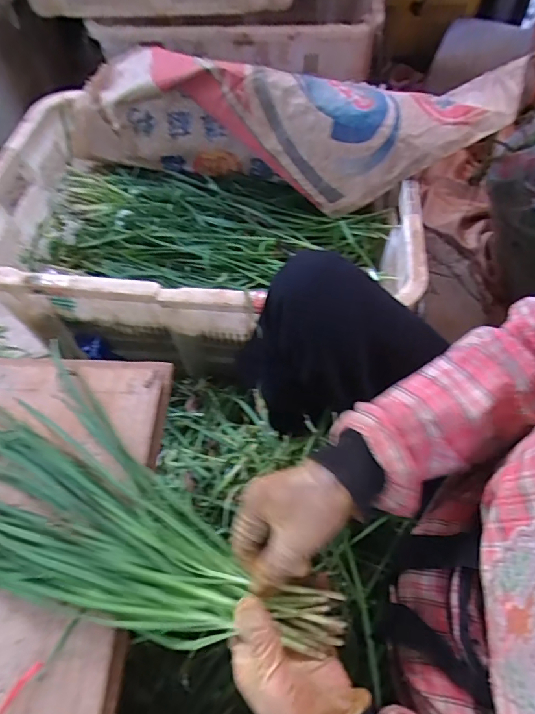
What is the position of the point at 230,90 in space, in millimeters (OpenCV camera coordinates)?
(-58, -416, 716)

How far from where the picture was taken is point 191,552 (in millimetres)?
373

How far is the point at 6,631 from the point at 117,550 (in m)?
0.111

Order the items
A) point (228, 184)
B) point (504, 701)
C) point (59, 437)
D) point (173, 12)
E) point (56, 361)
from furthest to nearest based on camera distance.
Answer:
point (173, 12), point (228, 184), point (56, 361), point (59, 437), point (504, 701)

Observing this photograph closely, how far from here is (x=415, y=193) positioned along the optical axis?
26.91 inches

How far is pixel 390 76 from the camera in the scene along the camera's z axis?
138.5 cm

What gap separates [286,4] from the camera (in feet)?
3.767

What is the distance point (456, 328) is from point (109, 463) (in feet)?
2.648

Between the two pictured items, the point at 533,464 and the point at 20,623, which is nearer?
the point at 533,464

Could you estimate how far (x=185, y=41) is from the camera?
1016mm

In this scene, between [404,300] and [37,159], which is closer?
[404,300]

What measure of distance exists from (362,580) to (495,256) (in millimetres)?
799

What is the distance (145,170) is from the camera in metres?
0.879

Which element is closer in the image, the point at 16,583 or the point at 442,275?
the point at 16,583

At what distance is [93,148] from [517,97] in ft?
2.398

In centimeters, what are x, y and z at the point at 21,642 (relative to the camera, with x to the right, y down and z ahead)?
(-20.3, 23.6, 36.4)

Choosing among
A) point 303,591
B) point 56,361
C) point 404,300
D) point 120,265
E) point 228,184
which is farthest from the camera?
point 228,184

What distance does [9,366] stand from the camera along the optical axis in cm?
50.4

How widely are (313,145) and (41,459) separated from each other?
58.3 centimetres

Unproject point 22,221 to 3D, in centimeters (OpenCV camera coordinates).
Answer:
(-42.4, -23.3, 77.9)

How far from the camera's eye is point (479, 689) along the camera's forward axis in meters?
0.333

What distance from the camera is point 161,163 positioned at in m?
0.885

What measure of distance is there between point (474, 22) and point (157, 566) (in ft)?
5.002
